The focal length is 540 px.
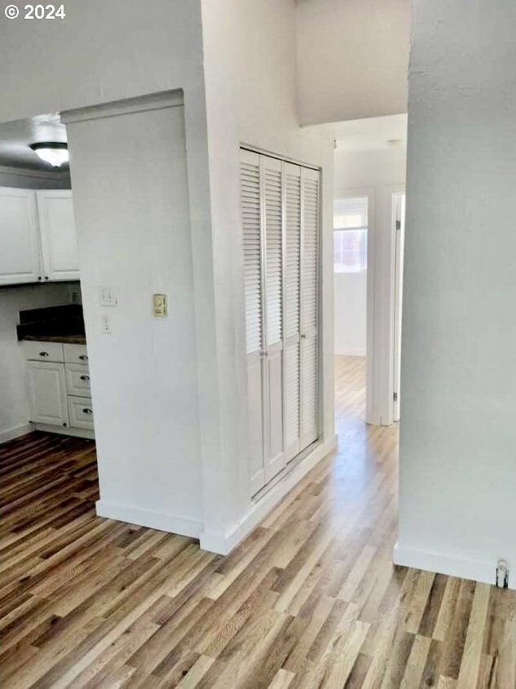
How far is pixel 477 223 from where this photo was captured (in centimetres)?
223

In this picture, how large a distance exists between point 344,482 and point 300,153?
6.98 feet

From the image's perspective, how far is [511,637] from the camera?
2088mm

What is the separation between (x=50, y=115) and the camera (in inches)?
109

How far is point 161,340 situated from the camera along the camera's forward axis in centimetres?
279

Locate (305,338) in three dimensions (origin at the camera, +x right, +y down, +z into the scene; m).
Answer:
(0.32, -0.04, 3.63)

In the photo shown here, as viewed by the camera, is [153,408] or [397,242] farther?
[397,242]

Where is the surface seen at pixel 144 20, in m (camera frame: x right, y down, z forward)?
(-0.51, -1.47, 2.44)

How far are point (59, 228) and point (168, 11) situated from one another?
2451mm

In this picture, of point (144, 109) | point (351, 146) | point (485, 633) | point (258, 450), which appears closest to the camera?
point (485, 633)

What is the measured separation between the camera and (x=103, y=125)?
271 cm

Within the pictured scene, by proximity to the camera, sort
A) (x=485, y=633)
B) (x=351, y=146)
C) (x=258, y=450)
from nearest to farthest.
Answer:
(x=485, y=633), (x=258, y=450), (x=351, y=146)

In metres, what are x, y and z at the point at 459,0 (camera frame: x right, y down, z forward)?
(0.80, -1.37, 2.14)

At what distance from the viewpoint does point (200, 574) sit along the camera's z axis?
2559 mm

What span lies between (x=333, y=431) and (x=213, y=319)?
2.01m

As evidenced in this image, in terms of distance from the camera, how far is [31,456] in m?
4.13

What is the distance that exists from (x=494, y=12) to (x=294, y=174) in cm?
143

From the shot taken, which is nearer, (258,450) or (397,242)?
(258,450)

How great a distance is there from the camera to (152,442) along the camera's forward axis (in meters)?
2.93

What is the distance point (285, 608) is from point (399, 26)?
307 cm

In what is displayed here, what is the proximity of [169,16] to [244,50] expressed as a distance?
0.43 metres

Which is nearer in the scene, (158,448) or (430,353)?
(430,353)

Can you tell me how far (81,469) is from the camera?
387 centimetres
